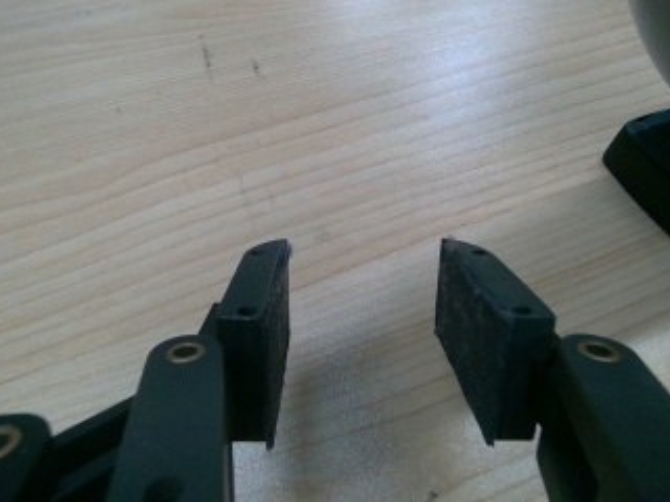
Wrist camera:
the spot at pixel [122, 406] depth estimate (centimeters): 7
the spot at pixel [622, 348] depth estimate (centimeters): 7
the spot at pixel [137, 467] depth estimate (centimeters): 5
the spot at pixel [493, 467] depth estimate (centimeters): 11
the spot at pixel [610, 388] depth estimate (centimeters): 6
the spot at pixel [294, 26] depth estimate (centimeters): 23
